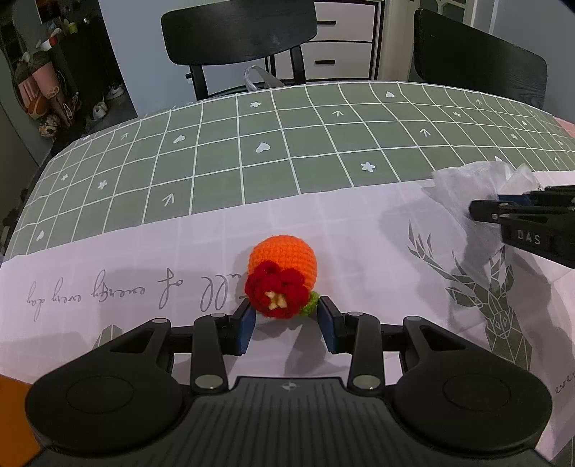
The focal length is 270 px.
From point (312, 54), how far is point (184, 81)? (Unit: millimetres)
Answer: 854 mm
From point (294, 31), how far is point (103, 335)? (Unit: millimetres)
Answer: 776 mm
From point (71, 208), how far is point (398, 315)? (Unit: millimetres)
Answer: 350 mm
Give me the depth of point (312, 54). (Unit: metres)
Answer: 1.466 m
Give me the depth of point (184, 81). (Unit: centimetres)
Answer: 141.2 cm
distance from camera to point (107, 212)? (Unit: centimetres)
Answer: 22.9 cm
